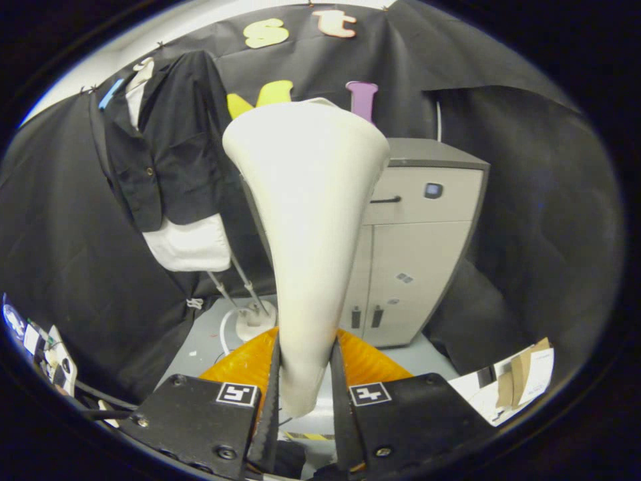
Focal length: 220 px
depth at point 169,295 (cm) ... 47.5
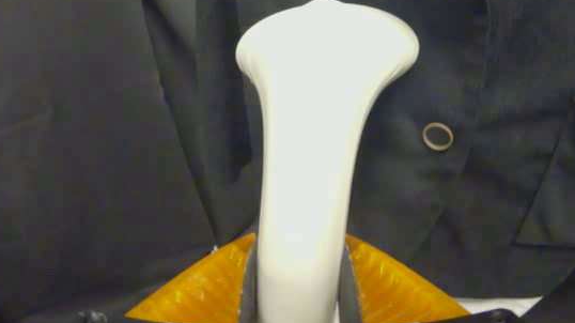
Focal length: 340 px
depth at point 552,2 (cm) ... 14.5
